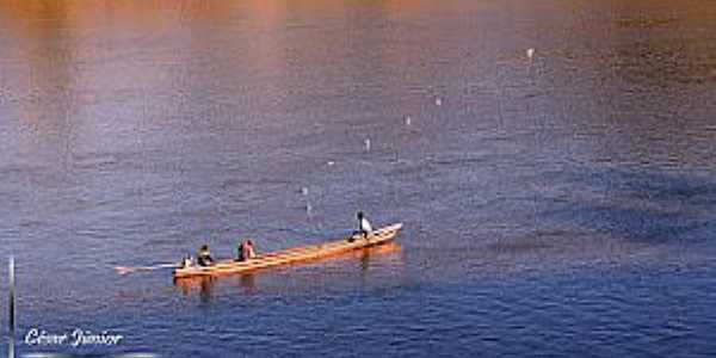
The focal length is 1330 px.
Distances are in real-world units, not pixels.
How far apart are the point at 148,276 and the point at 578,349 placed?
19.0 meters

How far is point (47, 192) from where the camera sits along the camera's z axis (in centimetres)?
7181

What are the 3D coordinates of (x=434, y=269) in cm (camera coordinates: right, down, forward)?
(320, 375, 5525)

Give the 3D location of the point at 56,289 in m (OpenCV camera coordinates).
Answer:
(-12.31, 4.51, 54.25)

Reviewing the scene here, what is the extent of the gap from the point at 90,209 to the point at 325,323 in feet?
73.1

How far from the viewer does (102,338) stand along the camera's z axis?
47906 millimetres

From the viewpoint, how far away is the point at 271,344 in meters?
47.4

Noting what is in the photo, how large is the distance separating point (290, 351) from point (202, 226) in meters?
17.7

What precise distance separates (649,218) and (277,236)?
1724cm

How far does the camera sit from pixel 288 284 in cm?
5409

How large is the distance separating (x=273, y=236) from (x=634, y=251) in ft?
53.3

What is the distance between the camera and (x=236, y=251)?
58969 millimetres

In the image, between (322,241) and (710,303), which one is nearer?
(710,303)

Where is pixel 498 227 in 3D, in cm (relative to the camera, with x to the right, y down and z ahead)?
(645, 222, 6109)

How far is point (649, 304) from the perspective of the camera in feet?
165

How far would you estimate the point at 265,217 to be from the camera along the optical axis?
64.2 m

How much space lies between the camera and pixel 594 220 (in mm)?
61844

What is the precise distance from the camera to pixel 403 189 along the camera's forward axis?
2724 inches

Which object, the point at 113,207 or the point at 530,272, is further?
the point at 113,207

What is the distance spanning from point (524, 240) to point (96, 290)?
18798mm

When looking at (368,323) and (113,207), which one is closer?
(368,323)
